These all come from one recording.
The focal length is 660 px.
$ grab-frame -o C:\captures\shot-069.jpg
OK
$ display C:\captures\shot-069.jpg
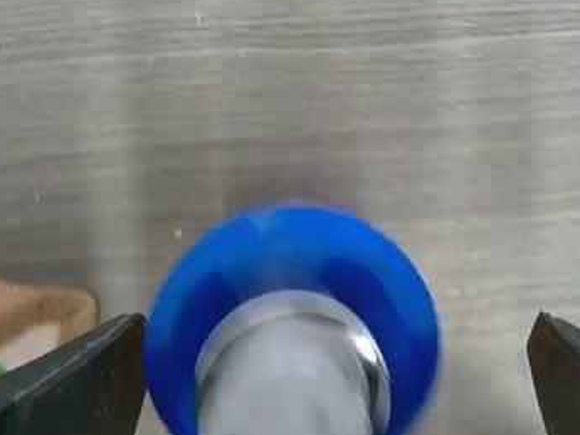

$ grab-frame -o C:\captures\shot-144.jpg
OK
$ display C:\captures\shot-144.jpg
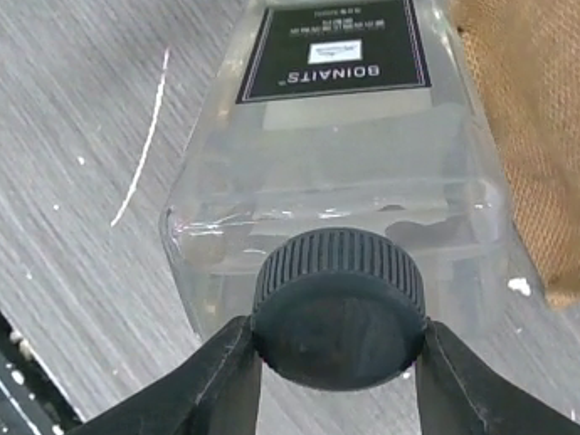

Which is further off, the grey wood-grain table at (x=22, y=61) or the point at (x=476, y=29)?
grey wood-grain table at (x=22, y=61)
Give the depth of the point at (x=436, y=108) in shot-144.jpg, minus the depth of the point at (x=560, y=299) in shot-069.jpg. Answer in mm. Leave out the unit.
-98
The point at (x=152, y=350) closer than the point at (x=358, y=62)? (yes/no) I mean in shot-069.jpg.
yes
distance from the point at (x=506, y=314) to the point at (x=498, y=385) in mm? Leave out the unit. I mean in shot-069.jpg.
29
